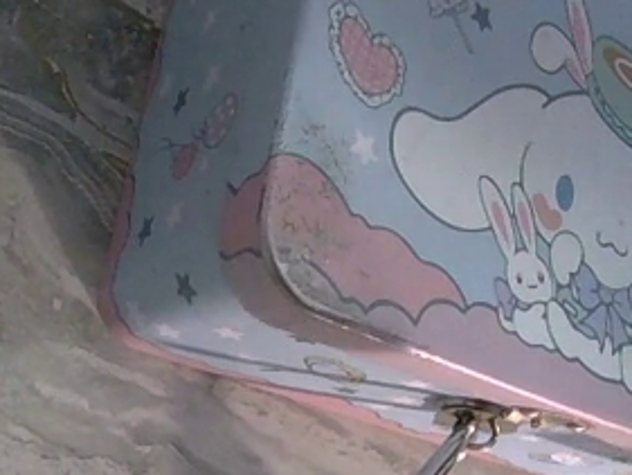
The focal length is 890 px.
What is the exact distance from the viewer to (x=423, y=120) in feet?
0.57

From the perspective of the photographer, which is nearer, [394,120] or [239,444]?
[394,120]

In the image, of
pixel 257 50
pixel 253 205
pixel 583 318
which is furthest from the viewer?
pixel 583 318

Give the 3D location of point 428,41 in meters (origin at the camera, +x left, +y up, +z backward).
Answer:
(-0.021, 0.037, -0.178)

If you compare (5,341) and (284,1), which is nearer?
(284,1)

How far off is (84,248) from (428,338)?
0.09 metres

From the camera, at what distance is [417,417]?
225mm

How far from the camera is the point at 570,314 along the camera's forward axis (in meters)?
0.19

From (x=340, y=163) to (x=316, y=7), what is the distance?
0.091 ft

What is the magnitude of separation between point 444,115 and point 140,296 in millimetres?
71

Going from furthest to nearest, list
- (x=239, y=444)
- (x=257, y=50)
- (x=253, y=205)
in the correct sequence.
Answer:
(x=239, y=444)
(x=257, y=50)
(x=253, y=205)

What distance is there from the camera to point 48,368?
194 millimetres

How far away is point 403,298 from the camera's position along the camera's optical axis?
162 mm

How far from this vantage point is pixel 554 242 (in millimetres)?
190

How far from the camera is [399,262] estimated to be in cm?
16.3

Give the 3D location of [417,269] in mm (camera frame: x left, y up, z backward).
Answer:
(-18, -6, -165)

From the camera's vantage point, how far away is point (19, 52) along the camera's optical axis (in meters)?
0.21

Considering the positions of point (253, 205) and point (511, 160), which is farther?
point (511, 160)

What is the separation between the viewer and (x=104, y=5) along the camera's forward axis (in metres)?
0.22

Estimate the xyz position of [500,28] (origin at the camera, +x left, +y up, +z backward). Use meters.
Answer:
(-0.038, 0.042, -0.192)

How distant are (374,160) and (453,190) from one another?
20 millimetres

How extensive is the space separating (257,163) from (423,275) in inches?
1.49

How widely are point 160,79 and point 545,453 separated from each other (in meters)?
0.14
